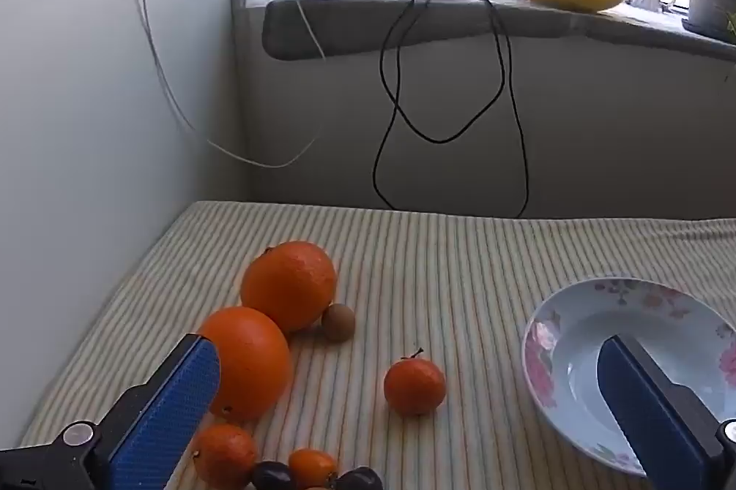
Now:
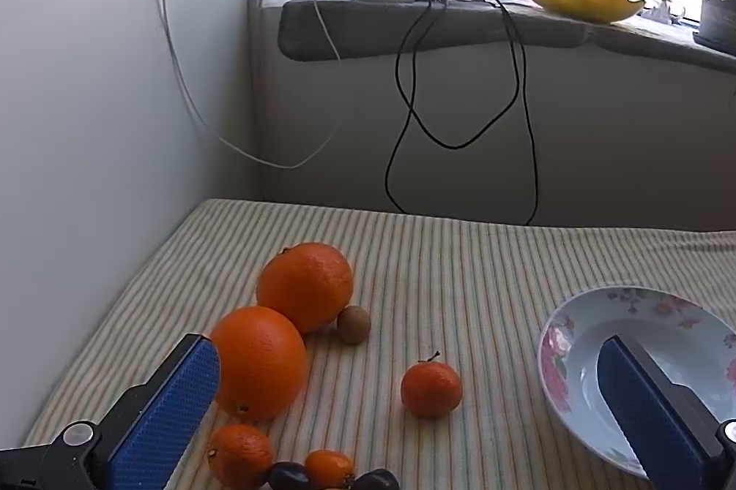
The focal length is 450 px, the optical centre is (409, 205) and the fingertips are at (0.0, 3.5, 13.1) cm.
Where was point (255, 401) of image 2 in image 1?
[239, 401]
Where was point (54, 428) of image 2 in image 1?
[48, 432]
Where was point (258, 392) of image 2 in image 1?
[242, 392]
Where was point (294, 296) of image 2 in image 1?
[276, 296]
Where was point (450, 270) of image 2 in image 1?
[436, 266]
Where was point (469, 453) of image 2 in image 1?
[454, 450]
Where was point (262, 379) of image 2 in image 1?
[246, 379]
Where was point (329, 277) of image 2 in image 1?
[311, 276]
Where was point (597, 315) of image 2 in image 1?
[584, 308]
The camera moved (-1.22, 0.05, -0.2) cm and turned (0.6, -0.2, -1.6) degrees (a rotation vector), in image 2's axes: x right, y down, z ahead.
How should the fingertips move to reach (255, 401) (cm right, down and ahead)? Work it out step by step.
Match in image 1: (239, 401)
Lens distortion: too large to triangulate
Depth ≈ 22.2 cm
Right of the camera ≈ -8.5 cm
Down from the camera ≈ 10.8 cm
From the fingertips = (right, down, depth) - fingertips = (-8.5, 10.8, 22.2) - (0.0, 3.5, 13.1) = (-8.5, 7.3, 9.1) cm
Between the fingers? no
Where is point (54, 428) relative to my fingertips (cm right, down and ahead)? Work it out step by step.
Match in image 1: (48, 432)
Lens distortion: too large to triangulate
Depth ≈ 19.7 cm
Right of the camera ≈ -23.2 cm
Down from the camera ≈ 14.6 cm
From the fingertips = (right, down, depth) - fingertips = (-23.2, 14.6, 19.7) - (0.0, 3.5, 13.1) = (-23.2, 11.1, 6.6) cm
Between the fingers? no
